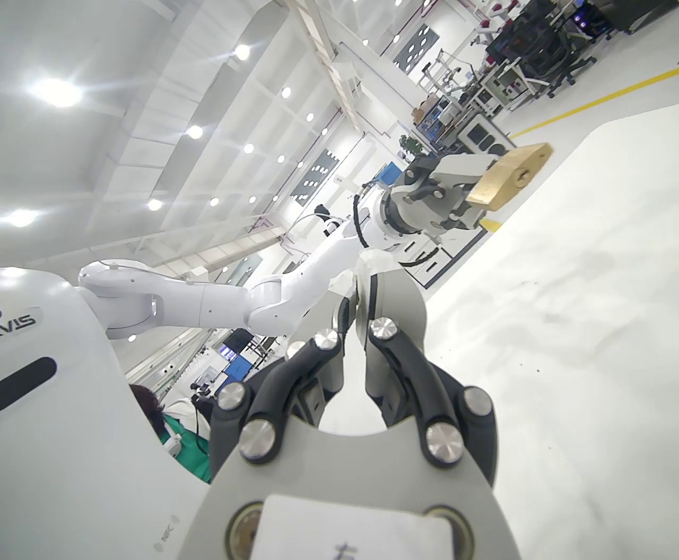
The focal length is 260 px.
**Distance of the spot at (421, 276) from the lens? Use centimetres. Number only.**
266.8

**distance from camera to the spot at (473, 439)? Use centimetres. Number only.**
6.9

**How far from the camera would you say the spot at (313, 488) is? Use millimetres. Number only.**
57

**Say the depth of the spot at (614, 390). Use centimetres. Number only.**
18.4

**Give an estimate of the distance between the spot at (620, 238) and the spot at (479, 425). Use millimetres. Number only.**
348

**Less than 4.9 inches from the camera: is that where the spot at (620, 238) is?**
no

